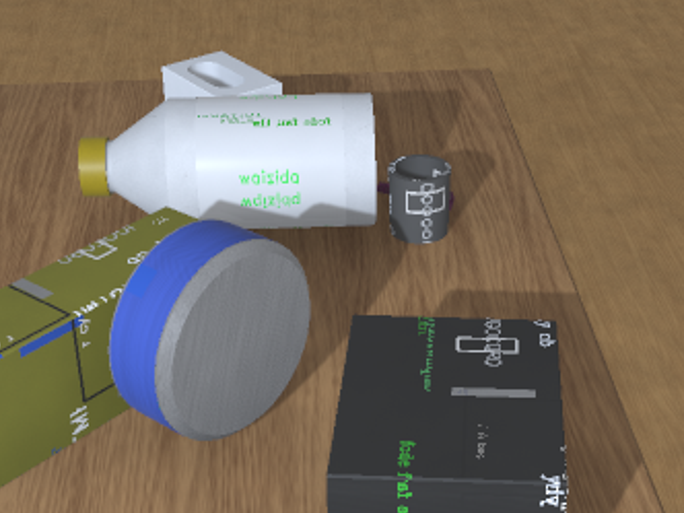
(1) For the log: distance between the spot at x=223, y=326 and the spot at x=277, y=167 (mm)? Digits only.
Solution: 164
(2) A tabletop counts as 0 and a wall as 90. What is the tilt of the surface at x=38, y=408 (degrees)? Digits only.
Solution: 90
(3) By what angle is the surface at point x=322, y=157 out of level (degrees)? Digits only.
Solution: 62
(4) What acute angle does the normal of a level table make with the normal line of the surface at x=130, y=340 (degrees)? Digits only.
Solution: 71
